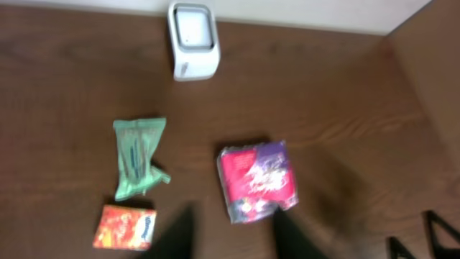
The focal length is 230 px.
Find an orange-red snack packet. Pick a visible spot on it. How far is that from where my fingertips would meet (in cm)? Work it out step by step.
Where the fingertips would meet: at (229, 212), depth ≈ 9.5 cm
Orange-red snack packet: at (125, 229), depth ≈ 32.5 cm
Forward = object depth - fingertip depth = 32.5 - 9.5 = 23.0 cm
Right of the fingertips ≈ -14.8 cm
Down from the fingertips ≈ 10.6 cm
Straight-line distance = √(forward² + right² + down²) = √(23.0² + (-14.8)² + 10.6²) = 29.3 cm
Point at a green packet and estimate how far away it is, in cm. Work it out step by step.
Pixel: (138, 132)
Opposite edges: (139, 120), (142, 192)
Span in the image = √((142 - 139)² + (192 - 120)²) = 72 px
Physical span ≈ 11.7 cm
Depth = focal length × physical span / span in the image = 230 × 11.7 / 72 = 37.4 cm
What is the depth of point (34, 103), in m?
0.365
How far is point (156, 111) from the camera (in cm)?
43.3
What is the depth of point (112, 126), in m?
0.395
